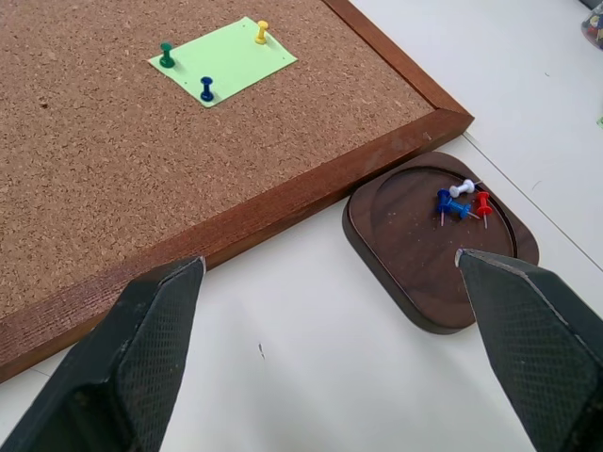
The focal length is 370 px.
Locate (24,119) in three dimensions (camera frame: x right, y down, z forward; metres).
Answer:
(-0.141, -0.056, 0.189)

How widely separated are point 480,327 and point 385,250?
0.311 feet

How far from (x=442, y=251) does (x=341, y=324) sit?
0.216 feet

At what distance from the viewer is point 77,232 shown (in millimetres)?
165

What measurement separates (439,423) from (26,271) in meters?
0.192

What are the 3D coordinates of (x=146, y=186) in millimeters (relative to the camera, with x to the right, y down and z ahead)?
(-74, -20, 180)

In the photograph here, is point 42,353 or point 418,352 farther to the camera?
point 418,352

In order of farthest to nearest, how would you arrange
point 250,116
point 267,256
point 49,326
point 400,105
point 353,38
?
1. point 353,38
2. point 400,105
3. point 250,116
4. point 267,256
5. point 49,326

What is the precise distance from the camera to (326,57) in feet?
0.813

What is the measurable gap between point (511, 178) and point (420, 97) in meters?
0.080

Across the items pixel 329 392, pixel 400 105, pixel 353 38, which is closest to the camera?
pixel 329 392

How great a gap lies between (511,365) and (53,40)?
27.5 cm

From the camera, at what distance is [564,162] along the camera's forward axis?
260mm

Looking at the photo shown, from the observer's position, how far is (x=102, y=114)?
0.197 m

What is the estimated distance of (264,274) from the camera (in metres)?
0.186

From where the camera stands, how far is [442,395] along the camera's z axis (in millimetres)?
172

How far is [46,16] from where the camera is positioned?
0.226 meters

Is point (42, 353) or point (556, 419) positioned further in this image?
point (42, 353)

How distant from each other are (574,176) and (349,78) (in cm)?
17.0

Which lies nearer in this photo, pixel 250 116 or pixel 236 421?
pixel 236 421

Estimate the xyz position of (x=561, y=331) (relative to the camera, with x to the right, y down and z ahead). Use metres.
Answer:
(0.046, 0.018, 0.064)

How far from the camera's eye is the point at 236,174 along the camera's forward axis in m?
0.192

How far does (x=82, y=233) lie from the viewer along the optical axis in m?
0.165
